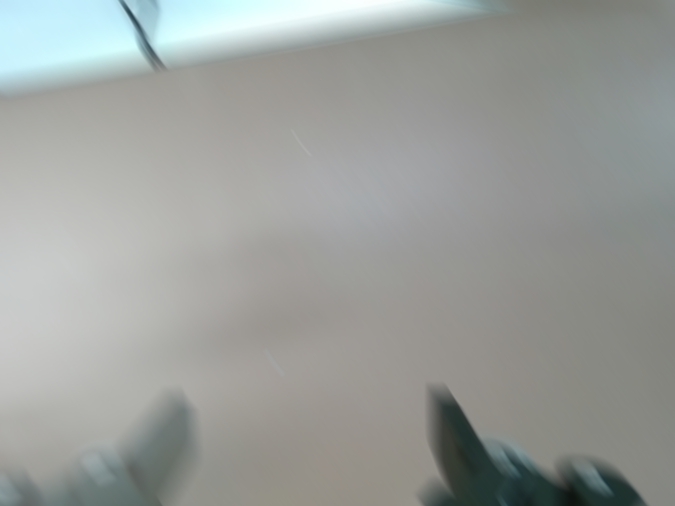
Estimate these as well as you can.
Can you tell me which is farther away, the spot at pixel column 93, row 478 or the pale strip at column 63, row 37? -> The pale strip at column 63, row 37.
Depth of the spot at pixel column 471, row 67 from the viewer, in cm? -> Roughly 54.6 cm.
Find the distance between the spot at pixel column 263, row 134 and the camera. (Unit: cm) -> Roughly 53.3 cm.
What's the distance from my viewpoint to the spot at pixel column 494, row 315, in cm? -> Roughly 58.0 cm.
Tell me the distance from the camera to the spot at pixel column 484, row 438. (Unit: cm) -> Roughly 59.5 cm.
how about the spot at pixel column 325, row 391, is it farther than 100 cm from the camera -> No.
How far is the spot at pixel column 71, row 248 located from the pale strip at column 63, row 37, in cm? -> Roughly 25.7 cm.
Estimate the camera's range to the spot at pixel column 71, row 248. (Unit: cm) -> Roughly 52.8 cm.
